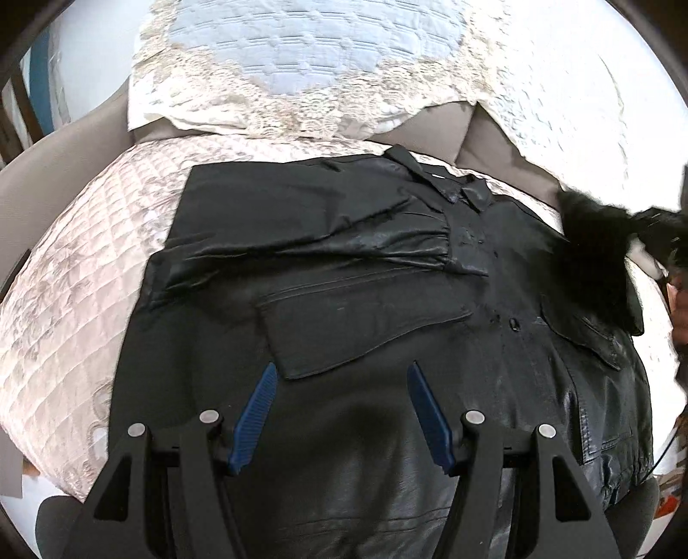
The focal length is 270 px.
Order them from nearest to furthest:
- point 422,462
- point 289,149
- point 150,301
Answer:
point 422,462
point 150,301
point 289,149

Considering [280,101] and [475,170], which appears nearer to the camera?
[280,101]

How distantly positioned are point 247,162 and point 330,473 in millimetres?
274

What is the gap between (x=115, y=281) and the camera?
0.503ft

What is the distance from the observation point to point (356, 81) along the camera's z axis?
0.298 metres

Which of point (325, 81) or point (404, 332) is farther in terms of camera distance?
point (325, 81)

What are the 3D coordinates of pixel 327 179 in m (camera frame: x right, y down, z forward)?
(-0.011, -0.109, 0.237)

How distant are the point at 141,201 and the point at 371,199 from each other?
0.246 meters

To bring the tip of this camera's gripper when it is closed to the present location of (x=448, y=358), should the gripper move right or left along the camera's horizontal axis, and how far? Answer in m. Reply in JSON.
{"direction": "right", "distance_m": 0.068}

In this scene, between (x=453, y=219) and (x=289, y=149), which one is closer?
(x=453, y=219)

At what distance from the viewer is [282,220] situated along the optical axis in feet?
0.610

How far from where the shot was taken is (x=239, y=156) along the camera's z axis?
298 mm

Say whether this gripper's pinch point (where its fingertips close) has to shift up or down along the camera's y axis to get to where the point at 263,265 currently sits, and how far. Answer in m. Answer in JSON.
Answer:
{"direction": "up", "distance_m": 0.053}

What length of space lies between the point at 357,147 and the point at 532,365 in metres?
0.372

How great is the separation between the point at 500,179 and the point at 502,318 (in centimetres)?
38.5

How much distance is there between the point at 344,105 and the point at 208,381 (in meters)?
0.392

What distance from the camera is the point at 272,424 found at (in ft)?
0.375

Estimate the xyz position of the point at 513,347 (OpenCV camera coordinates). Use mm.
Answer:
(135, 42, 171)

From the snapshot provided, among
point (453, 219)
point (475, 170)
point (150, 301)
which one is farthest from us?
point (475, 170)

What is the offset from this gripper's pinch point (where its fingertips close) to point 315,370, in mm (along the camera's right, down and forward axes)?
(-13, 7, 8)

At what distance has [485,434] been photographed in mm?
61

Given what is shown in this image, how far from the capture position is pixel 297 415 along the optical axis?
0.388 ft

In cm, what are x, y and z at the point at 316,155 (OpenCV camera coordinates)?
(-3.2, -18.7, 32.5)

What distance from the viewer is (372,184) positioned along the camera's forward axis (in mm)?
248

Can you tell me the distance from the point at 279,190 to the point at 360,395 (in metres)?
0.177

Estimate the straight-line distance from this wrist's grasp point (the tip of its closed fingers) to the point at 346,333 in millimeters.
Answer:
29

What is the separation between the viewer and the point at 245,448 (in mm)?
68
